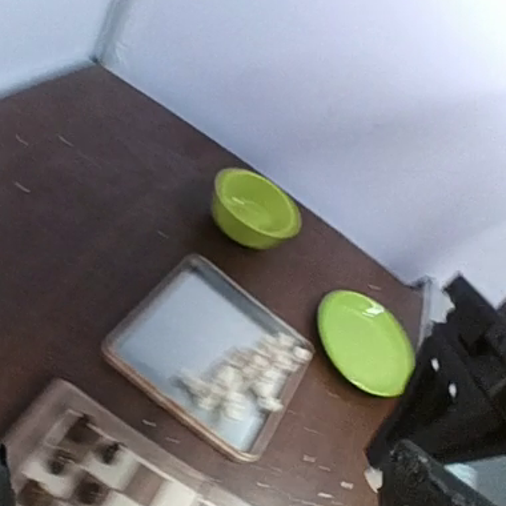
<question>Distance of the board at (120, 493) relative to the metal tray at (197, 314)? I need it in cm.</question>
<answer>Approx. 20.7 cm</answer>
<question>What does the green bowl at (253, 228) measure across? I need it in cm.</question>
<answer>Approx. 11.4 cm</answer>
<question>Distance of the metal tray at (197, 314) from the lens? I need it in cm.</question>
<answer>Approx. 46.0 cm</answer>
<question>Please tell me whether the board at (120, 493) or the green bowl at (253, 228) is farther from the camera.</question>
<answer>The green bowl</answer>
